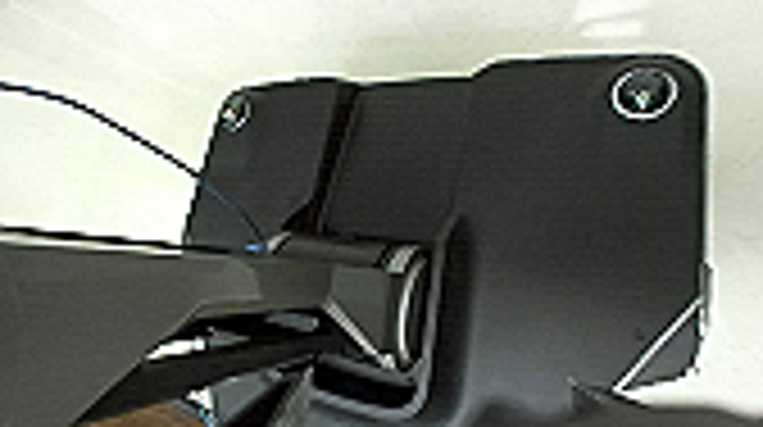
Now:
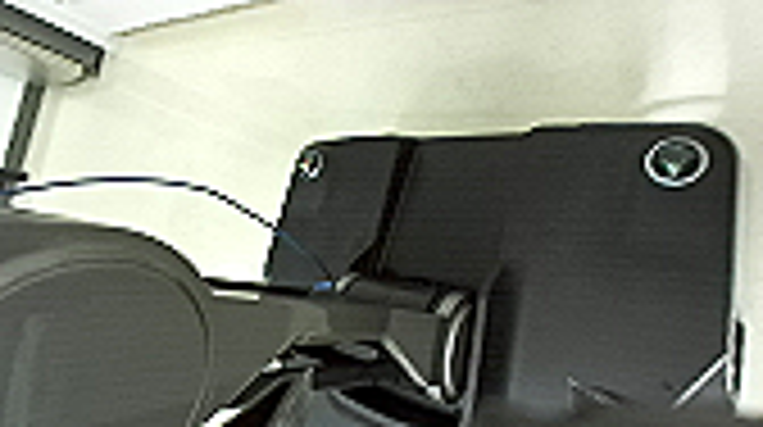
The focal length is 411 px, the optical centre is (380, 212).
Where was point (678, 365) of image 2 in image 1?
[650, 311]
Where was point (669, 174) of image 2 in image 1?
[638, 107]
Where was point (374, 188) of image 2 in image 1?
[311, 136]
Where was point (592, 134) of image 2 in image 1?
[552, 67]
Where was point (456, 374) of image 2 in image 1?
[411, 340]
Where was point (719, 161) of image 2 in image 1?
[688, 90]
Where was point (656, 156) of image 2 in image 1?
[623, 89]
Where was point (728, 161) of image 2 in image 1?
[697, 90]
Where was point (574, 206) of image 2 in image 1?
[537, 146]
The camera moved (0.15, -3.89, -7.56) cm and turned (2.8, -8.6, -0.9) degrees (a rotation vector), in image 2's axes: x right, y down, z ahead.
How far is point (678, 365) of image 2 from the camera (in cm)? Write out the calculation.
Same point in image 1: (650, 311)
Lens distortion: small
Corrected for the turn = (650, 311) rotated by (-2.8, 8.6, 0.9) degrees = (752, 352)
Disparity in x = 752 - 678 = 74 px
Pixels from centre = 752 - 380 = 372 px
Depth = (focal length * move right - pixels from centre * move ahead) / disparity = (411 * 0.15 - 372 * (-7.56)) / 74 = (61.65 - (-2812.32)) / 74 = 2873.97 / 74 = 38.8 cm
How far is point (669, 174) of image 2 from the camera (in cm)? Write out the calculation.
Same point in image 1: (638, 107)
Lens distortion: small
Corrected for the turn = (638, 107) rotated by (-2.8, 8.6, 0.9) degrees = (732, 122)
Disparity in x = 732 - 669 = 63 px
Pixels from centre = 732 - 380 = 352 px
Depth = (focal length * move right - pixels from centre * move ahead) / disparity = (411 * 0.15 - 352 * (-7.56)) / 63 = (61.65 - (-2661.12)) / 63 = 2722.77 / 63 = 43.2 cm
